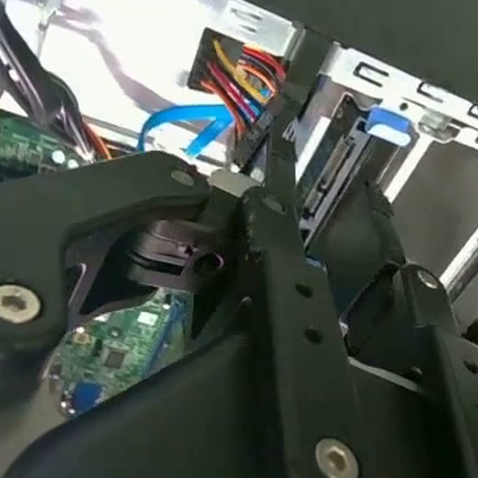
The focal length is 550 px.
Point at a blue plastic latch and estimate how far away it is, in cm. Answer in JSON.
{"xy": [389, 126], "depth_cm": 20.4}
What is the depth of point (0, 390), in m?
0.067
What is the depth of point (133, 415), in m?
0.067
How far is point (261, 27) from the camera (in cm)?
17.2
